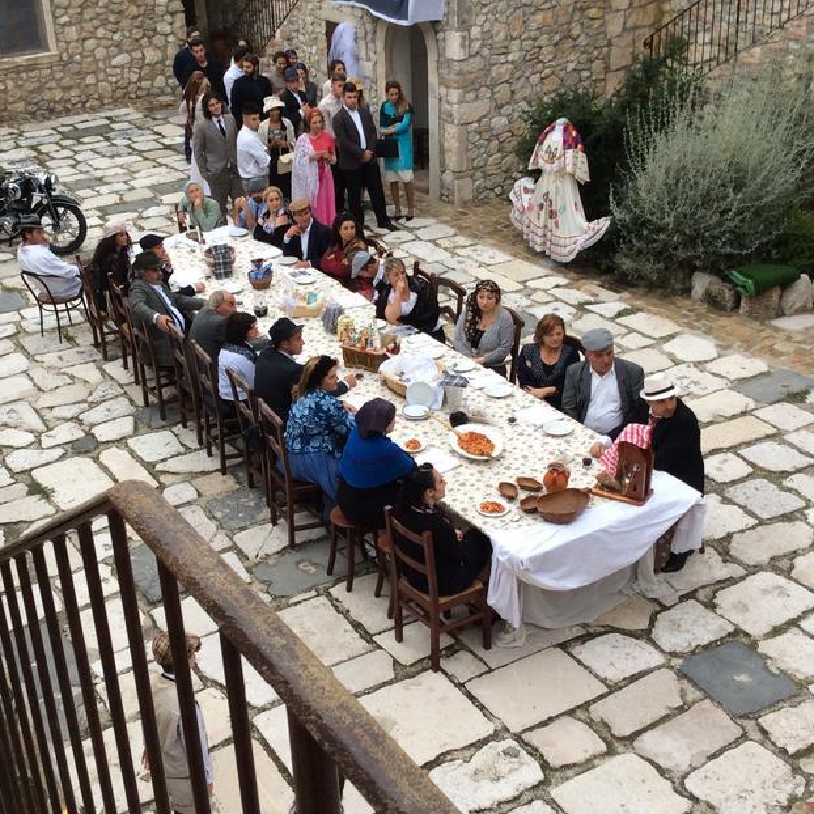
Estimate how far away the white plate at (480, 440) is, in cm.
692.6
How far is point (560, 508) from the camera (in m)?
6.17
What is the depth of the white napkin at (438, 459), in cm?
673.8
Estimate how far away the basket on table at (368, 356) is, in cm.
781.2
